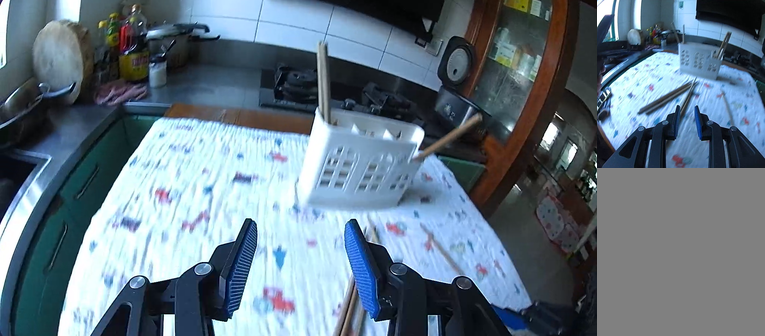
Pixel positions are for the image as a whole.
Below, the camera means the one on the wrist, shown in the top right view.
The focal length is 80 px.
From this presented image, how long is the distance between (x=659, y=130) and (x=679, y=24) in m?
1.337

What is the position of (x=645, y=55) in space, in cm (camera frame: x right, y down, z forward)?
(-38.5, -31.4, 76.7)

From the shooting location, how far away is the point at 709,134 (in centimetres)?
6.1

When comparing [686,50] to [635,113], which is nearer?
[635,113]

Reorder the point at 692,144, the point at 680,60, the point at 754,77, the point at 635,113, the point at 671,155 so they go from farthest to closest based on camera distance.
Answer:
the point at 754,77
the point at 680,60
the point at 635,113
the point at 692,144
the point at 671,155

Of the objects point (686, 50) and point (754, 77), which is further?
point (754, 77)

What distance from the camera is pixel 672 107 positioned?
24.1 cm

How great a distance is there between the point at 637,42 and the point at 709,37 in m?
0.955

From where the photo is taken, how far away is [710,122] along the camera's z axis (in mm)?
72

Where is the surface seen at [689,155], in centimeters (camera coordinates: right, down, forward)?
(1.5, 16.8, 13.0)

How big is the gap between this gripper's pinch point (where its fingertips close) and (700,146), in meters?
0.118

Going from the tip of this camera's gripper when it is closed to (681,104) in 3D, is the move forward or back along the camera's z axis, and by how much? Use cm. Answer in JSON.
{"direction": "forward", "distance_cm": 12.3}

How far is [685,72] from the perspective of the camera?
1.264 ft

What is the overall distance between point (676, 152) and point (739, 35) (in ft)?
4.256

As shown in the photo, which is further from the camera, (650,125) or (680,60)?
(680,60)

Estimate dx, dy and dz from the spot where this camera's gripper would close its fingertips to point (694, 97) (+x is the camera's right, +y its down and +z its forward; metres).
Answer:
(0.035, 0.003, 0.146)

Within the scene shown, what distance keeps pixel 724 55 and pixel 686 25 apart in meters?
0.752

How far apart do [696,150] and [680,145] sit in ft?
0.132

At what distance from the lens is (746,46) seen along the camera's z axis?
0.754 m

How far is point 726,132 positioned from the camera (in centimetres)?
5.9

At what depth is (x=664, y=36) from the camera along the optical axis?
833mm

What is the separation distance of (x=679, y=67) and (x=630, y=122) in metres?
0.316

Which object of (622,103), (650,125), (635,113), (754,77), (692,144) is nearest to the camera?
(692,144)

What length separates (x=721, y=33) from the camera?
2.747 feet

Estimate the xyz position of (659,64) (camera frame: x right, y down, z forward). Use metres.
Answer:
(-0.136, -0.126, 0.479)

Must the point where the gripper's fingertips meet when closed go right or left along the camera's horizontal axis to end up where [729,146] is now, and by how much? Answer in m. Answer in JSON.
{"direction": "right", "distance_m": 0.032}

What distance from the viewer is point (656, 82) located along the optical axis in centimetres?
33.3
